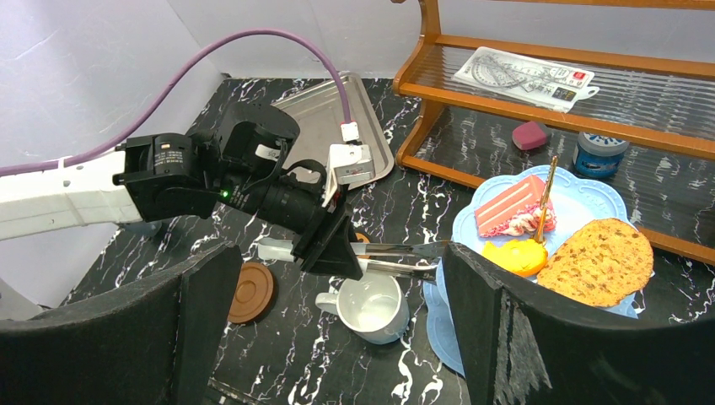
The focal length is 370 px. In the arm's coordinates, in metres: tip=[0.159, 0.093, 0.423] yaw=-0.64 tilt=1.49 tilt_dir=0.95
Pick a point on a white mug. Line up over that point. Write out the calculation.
White mug: at (368, 303)
Going straight down, the gripper lands at: (447, 393)
Gap right in the image ~ -0.092 m
Gap up in the image ~ 0.120 m
Image right, in the arm's axes = (cos(yaw), sin(yaw)) = (cos(-0.64), sin(-0.64)) = (0.802, -0.597)
Image up, in the arm's axes = (-sin(yaw), cos(yaw)) = (0.597, 0.802)
Move = gap right * image right + gap up * image up = -0.092 * (0.802, -0.597) + 0.120 * (0.597, 0.802) = (-0.002, 0.151) m
Goal = tip + move = (0.159, 0.093) + (-0.002, 0.151) = (0.157, 0.244) m
Length of the move = sqrt((-0.002)**2 + 0.151**2) = 0.151 m
Lined up before moving (within 0.02 m)? 0.151 >= 0.02, so no
